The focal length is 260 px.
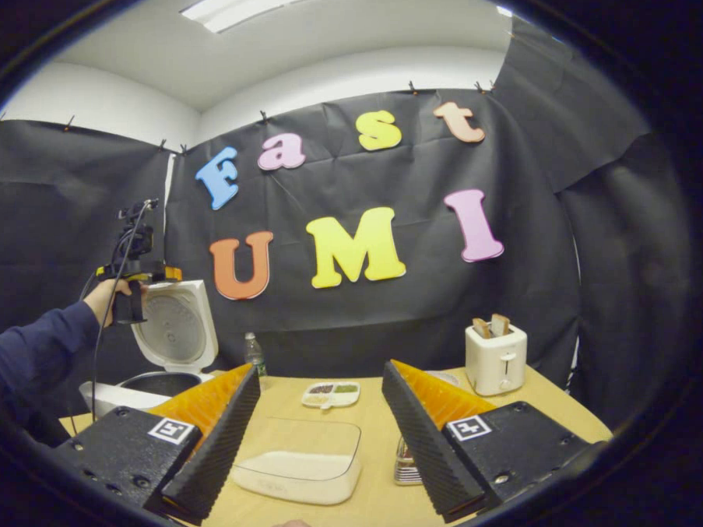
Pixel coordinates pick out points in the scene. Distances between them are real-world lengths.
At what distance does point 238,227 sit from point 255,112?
1210 mm

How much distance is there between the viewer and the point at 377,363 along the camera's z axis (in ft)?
2.777

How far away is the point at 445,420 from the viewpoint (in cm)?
8.1

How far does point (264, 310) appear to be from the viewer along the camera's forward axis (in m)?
0.937

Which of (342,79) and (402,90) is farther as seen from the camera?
(342,79)

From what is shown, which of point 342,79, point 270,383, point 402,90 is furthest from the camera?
point 342,79

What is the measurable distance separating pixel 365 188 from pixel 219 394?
39.05 inches

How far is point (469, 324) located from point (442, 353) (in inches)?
5.93

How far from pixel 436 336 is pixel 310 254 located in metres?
0.594

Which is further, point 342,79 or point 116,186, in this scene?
point 342,79

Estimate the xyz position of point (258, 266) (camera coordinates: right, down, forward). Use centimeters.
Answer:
(-37.4, 1.4, 96.5)

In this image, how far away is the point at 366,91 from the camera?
1.209 metres

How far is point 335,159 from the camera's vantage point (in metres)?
1.030

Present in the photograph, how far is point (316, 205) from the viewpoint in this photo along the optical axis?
3.322ft

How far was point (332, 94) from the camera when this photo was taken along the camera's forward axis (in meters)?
1.317

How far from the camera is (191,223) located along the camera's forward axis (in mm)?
1009

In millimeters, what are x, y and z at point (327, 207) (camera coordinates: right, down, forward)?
(-95, -262, 1004)
